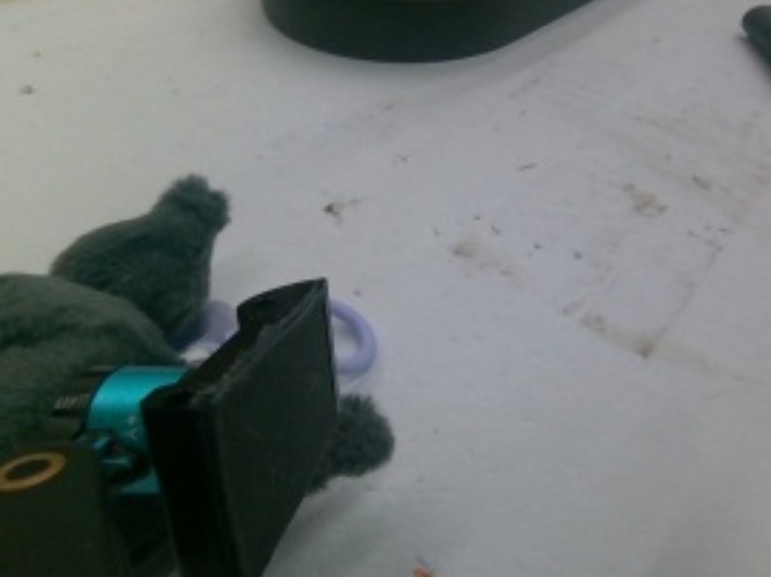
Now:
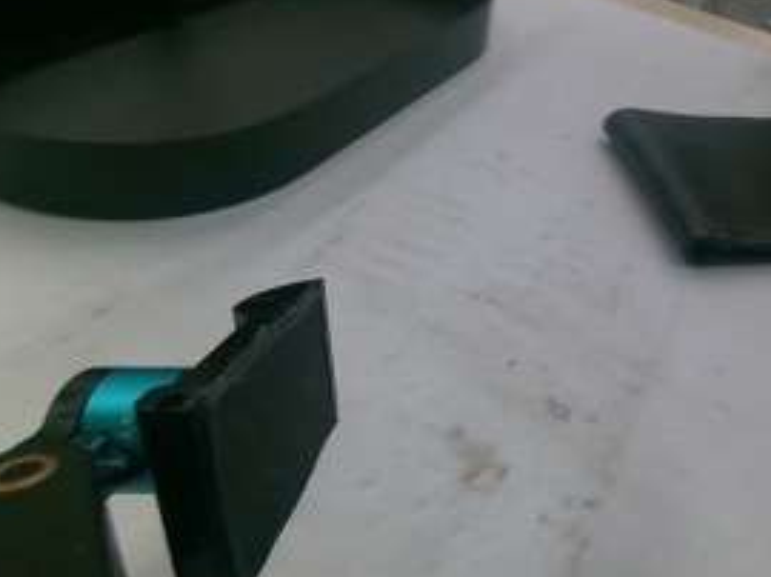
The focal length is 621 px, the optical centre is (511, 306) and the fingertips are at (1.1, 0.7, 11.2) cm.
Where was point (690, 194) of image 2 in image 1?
out of view
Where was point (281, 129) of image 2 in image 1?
[498, 2]
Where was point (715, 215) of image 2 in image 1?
out of view
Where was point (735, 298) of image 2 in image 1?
out of view
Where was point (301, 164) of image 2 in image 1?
[507, 33]
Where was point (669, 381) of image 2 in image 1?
out of view
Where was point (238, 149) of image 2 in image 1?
[469, 13]
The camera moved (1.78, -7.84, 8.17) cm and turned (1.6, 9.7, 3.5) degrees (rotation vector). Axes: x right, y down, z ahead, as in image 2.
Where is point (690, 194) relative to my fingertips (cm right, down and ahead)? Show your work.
Match in image 1: out of view, so can't triangulate
Depth by eye ~ 26.0 cm
Right of the camera = (x - centre x) * depth / focal length = (690 - 511) * 26.0 / 621 = 7.5 cm
Down from the camera = (y - centre y) * depth / focal length = (194 - 306) * 26.0 / 621 = -4.7 cm
Offset = (right, down, depth) - fingertips = (7.5, -4.7, 26.0) - (1.1, 0.7, 11.2) = (6.4, -5.4, 14.8) cm
Between the fingers? no
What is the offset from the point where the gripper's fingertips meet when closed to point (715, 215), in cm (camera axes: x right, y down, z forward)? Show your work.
Match in image 1: out of view, so can't triangulate
Depth by eye ~ 25.1 cm
Right of the camera = (x - centre x) * depth / focal length = (715 - 511) * 25.1 / 621 = 8.2 cm
Down from the camera = (y - centre y) * depth / focal length = (215 - 306) * 25.1 / 621 = -3.7 cm
Offset = (right, down, depth) - fingertips = (8.2, -3.7, 25.1) - (1.1, 0.7, 11.2) = (7.1, -4.4, 13.9) cm
Between the fingers? no
